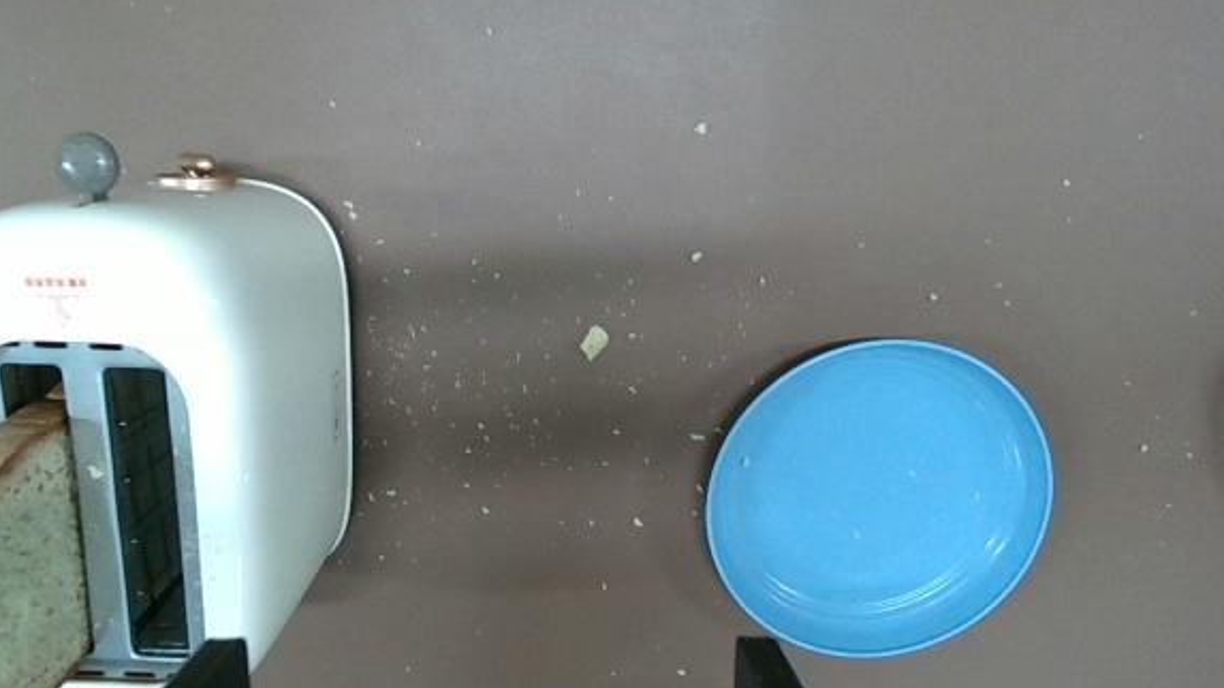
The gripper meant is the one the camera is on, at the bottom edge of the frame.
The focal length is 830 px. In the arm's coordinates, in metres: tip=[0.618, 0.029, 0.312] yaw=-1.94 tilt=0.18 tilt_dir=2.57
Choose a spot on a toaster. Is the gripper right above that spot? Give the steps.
Toaster: at (135, 441)
Spot straight below the gripper: (548, 302)
Gap right in the image ≈ -0.171 m
Gap up in the image ≈ -0.024 m
Image right, in the arm's axes = (cos(yaw), sin(yaw)) = (cos(-1.94), sin(-1.94)) = (-0.361, -0.933)
Image up, in the arm's axes = (-sin(yaw), cos(yaw)) = (0.933, -0.361)
Move = gap right × image right + gap up × image up = -0.171 × (-0.361, -0.933) + (-0.024) × (0.933, -0.361) = (0.039, 0.168) m
New position = tip + move = (0.618, 0.029) + (0.039, 0.168) = (0.657, 0.197) m
Length of the move = √(0.039² + 0.168²) = 0.172 m
Lined up (within 0.02 m)? 0.172 ≥ 0.02, so no
